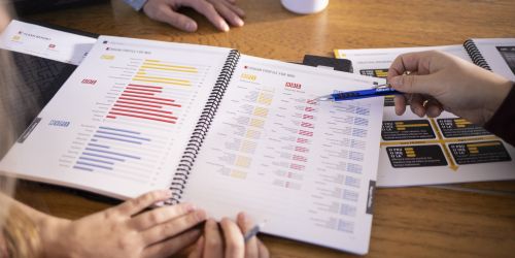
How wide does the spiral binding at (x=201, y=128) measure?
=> Something like 1.6 centimetres.
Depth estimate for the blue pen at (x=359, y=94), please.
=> The blue pen at (x=359, y=94) sits about 86.8 centimetres away.
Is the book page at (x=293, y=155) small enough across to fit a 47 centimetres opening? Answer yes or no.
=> Yes
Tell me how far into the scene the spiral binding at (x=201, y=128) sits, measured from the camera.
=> I'd say 82.5 centimetres.
